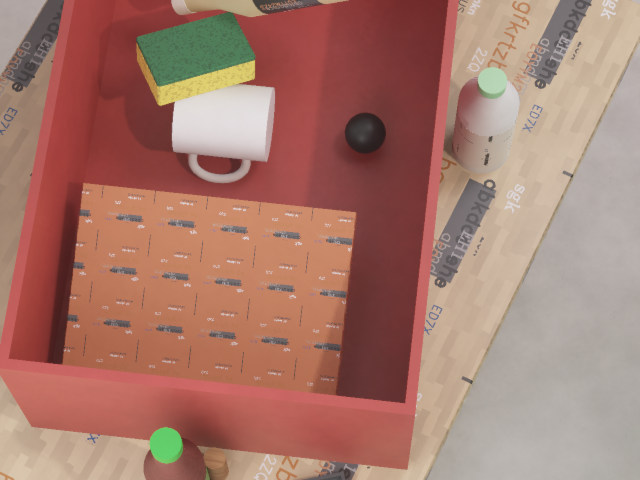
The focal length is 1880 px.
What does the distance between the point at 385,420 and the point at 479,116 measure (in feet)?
1.186

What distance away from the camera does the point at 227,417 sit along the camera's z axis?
1854 millimetres

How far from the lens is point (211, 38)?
2.010 m

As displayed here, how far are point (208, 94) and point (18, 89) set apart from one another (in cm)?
25.1

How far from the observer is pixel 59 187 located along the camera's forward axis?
1946mm

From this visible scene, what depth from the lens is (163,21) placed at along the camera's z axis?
7.060 ft

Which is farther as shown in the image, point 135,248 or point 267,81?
point 267,81

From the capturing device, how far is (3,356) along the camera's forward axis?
1788mm

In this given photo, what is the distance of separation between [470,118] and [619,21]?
28.4 centimetres

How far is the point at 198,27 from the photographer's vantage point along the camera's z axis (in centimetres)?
201.9

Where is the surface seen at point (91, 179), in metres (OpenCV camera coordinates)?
(-0.254, -0.067, 2.085)

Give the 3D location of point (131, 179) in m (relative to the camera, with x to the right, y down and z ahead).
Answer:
(-0.209, -0.067, 2.084)

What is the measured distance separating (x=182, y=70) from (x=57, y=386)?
37.5 cm

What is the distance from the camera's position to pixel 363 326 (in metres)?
2.022

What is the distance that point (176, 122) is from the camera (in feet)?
6.583

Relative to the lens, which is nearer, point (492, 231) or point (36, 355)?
point (36, 355)

